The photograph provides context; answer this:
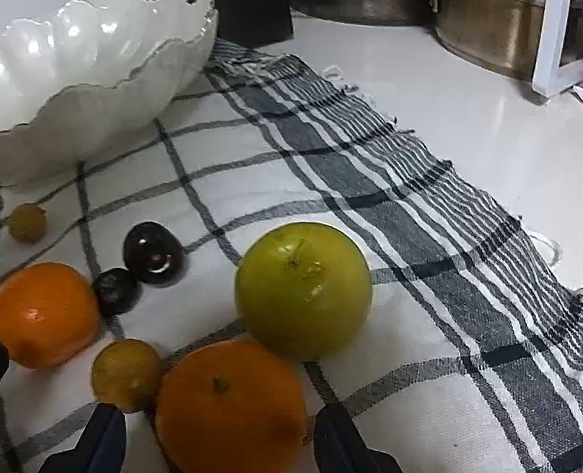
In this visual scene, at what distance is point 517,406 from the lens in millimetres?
145

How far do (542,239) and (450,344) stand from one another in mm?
90

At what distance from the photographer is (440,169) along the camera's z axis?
23.6 cm

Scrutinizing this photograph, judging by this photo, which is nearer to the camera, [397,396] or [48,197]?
[397,396]

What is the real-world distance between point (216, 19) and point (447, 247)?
0.654 ft

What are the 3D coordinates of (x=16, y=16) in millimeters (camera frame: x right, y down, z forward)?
(-293, -263, 387)

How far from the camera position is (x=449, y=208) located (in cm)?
22.0

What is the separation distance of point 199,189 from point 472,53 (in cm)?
30.2

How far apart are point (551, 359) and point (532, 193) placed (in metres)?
0.115

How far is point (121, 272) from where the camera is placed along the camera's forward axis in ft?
0.591

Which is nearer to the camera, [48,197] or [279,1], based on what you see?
[48,197]

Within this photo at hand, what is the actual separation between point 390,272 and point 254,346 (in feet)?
0.277

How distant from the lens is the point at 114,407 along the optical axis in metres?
0.104

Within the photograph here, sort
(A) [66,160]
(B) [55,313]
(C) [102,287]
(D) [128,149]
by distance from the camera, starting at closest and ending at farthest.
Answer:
(B) [55,313] < (C) [102,287] < (A) [66,160] < (D) [128,149]

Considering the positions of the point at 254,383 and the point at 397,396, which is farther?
the point at 397,396

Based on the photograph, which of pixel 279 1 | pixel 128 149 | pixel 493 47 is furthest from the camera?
pixel 279 1

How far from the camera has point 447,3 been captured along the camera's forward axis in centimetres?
36.7

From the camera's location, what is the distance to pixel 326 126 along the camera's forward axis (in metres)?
0.279

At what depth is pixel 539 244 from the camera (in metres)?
0.200

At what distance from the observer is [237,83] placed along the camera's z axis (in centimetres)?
33.5

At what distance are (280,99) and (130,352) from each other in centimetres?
22.6

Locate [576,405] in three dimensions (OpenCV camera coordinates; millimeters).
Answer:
(117, 61, 142)

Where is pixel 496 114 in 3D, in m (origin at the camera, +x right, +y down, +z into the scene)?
(0.159, -0.096, 0.308)
